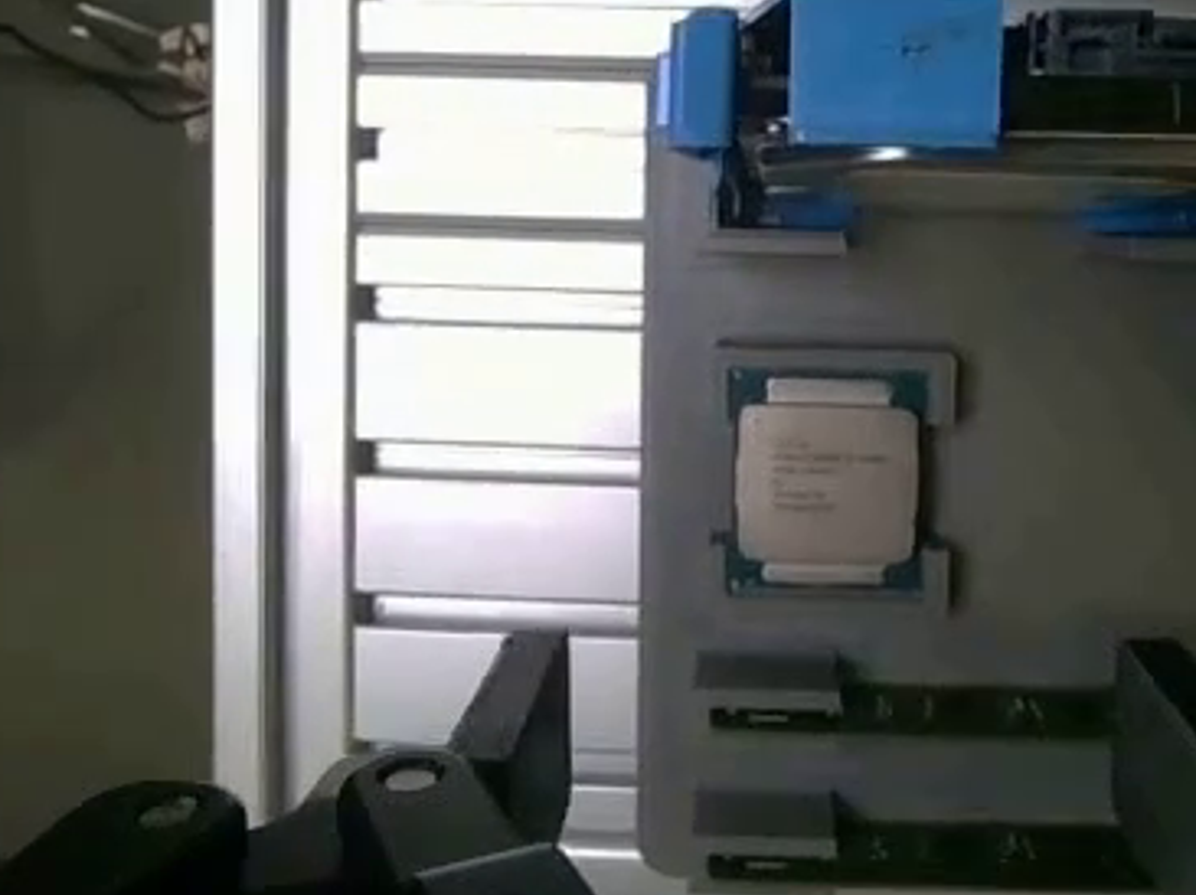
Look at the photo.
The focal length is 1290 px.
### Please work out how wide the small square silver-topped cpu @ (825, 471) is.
~0.042 m

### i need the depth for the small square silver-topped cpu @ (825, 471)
~0.304 m

